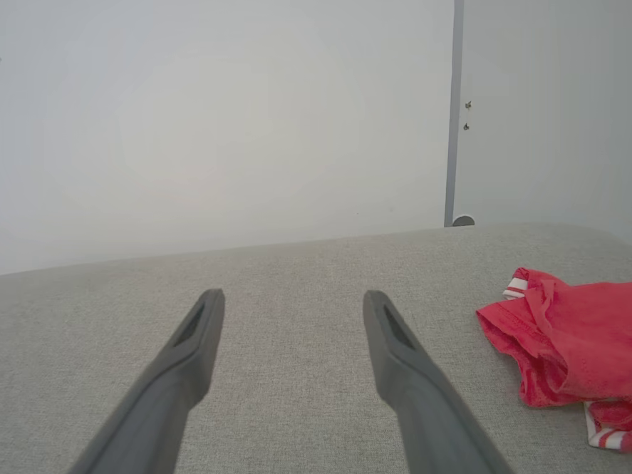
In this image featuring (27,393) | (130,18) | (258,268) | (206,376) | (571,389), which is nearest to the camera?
(206,376)

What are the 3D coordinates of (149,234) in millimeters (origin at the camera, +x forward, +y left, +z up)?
(750, 367, 6)

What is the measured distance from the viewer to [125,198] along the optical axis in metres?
0.716

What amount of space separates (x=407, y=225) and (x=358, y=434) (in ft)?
1.734

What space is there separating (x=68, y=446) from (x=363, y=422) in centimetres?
22.5

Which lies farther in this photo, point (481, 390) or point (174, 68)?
point (174, 68)

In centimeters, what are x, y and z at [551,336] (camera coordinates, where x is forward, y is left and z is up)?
(23.2, -15.3, -6.5)

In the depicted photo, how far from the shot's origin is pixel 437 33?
57.1 centimetres

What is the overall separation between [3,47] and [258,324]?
711 mm

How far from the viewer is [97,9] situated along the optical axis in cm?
57.1

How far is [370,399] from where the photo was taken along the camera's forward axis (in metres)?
0.250

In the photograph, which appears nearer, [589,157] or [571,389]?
[571,389]

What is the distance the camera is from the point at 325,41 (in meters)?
0.582

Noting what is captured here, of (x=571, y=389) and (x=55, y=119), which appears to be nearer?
(x=571, y=389)

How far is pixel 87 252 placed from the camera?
779mm

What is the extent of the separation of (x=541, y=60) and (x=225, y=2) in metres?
0.516

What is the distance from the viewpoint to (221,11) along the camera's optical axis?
56.9cm

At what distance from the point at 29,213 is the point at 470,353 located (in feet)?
2.982

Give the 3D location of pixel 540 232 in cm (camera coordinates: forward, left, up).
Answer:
(45.6, -27.9, 0.5)

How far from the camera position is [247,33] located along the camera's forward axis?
0.582 m

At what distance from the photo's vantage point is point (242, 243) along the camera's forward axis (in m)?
0.747

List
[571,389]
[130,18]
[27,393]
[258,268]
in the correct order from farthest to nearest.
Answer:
[130,18]
[258,268]
[27,393]
[571,389]

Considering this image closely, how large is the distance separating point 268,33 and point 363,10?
150mm
